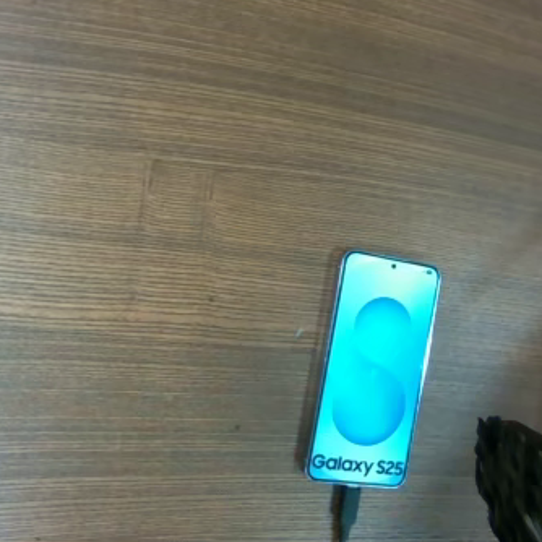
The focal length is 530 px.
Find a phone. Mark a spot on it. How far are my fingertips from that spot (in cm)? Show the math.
Where the fingertips would meet: pixel (237, 445), depth ≈ 9.5 cm
Phone: pixel (380, 331), depth ≈ 33.5 cm
Ahead = object depth − fingertip depth = 33.5 − 9.5 = 24.0 cm
Right of the fingertips ≈ 8.9 cm
Down from the fingertips ≈ 1.2 cm
Total distance = √(ahead² + right² + down²) = √(24.0² + 8.9² + 1.2²) = 25.6 cm
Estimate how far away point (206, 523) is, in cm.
31.5
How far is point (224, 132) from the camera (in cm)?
31.5
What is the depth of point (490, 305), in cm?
36.6
